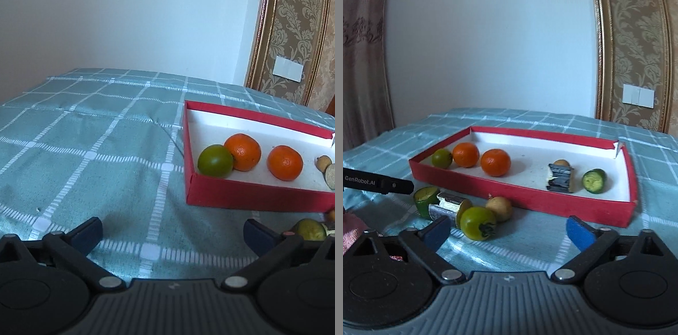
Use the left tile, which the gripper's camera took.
Operator: Which is the more distant of pixel (302, 140) and the white grid located at (64, 158)?
Robot: pixel (302, 140)
Operator: Does pixel (40, 164) appear deeper in the image than pixel (49, 63)?
Robot: no
Operator: Estimate the distance from the camera to pixel (257, 43). A rough figure will do.
Robot: 27in
Operator: For this image, determine the depth of pixel (262, 295). A rough figure will do.
Robot: 2in
Operator: Estimate how far the white grid located at (64, 158) lies from pixel (262, 295) in the physical scene. A rough figure will do.
Robot: 9in
Operator: What is the Euclidean distance between pixel (49, 63) and pixel (54, 314)? A rough figure will do.
Robot: 37in
